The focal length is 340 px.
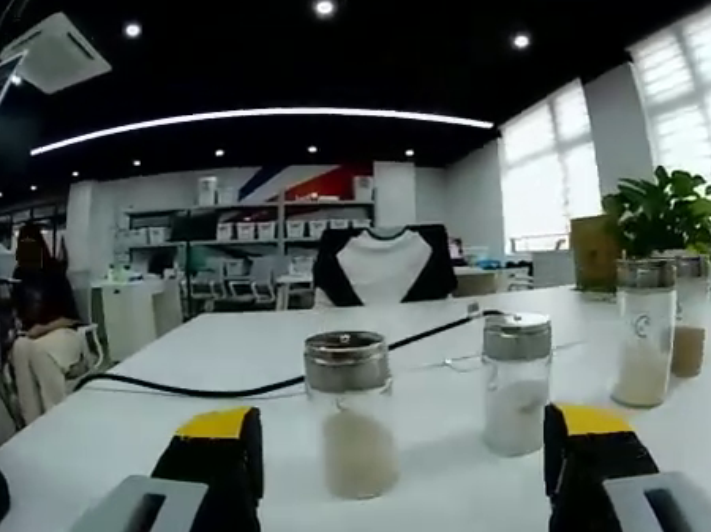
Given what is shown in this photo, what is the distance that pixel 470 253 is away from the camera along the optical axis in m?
3.301

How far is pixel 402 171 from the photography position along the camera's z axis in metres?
5.172

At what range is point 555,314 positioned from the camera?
60.1cm

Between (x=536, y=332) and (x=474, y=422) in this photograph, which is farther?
(x=474, y=422)

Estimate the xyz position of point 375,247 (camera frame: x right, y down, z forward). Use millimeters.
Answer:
(67, -65, 1132)

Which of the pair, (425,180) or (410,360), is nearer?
(410,360)

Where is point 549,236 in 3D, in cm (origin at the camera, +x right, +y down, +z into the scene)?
(206.0, -32.6, 311.4)

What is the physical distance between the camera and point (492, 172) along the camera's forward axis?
4128mm

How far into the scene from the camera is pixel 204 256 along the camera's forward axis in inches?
128.23

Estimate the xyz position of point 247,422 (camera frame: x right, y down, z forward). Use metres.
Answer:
(-0.037, 0.051, 0.098)

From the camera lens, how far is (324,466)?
160mm

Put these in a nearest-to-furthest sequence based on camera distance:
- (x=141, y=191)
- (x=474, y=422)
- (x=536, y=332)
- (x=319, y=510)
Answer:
(x=319, y=510) → (x=536, y=332) → (x=474, y=422) → (x=141, y=191)

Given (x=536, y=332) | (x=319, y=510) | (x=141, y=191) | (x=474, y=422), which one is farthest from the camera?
(x=141, y=191)

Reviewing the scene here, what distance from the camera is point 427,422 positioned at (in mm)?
238

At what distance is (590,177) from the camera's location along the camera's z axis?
7.985 feet

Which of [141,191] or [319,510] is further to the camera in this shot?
[141,191]

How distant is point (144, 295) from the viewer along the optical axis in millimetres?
2740

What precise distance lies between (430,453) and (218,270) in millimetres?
4873

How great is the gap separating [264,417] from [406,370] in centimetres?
18.0

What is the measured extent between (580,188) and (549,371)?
127.26 inches

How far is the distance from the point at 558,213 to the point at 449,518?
3.539 metres

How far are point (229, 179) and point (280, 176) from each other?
2.799ft

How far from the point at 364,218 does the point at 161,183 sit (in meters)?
3.401
